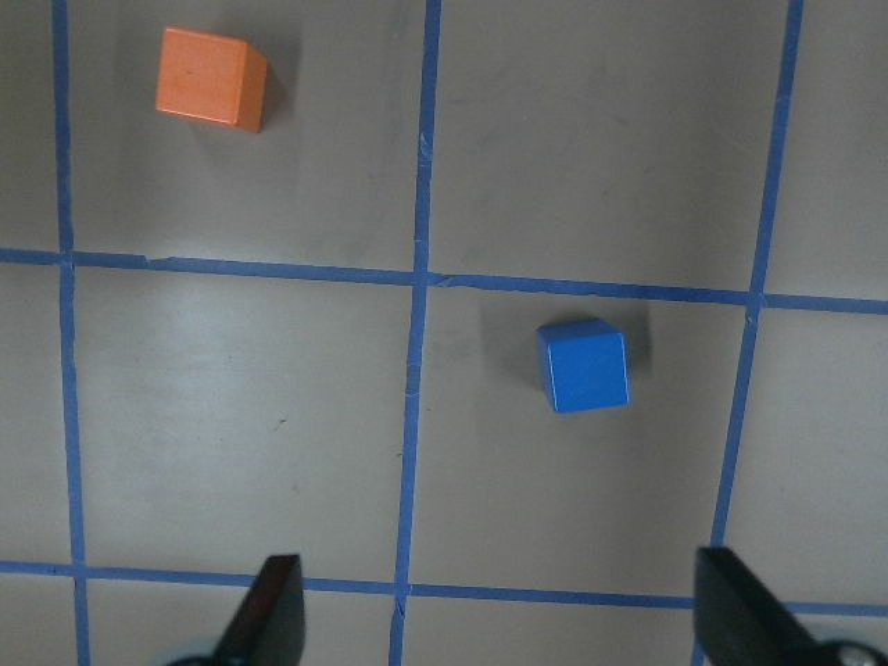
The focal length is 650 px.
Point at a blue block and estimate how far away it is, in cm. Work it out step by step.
Position in the image: (584, 373)
Edge pixels: (577, 323), (589, 408)
Size in pixels = √((589 - 577)² + (408 - 323)²) = 86 px
Real size ≈ 5.8 cm
Depth = focal length · real size / size in pixels = 650 · 5.8 / 86 = 43.8 cm
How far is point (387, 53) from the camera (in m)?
0.42
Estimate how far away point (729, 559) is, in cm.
13.6
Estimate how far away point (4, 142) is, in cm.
42.7
